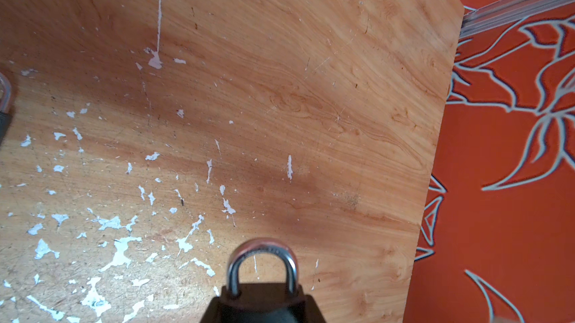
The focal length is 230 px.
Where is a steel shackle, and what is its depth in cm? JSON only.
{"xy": [258, 246], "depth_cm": 8.1}
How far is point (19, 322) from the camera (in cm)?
16.6
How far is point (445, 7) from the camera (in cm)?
44.1
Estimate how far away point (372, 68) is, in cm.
34.6
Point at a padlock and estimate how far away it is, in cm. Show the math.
Location: (262, 308)
Edges: (219, 298), (303, 303)
Span in pixels = sqrt((303 - 219)^2 + (303 - 298)^2) = 84 px
True span: about 3.1 cm
Depth = focal length * true span / span in pixels = 230 * 3.1 / 84 = 8.5 cm
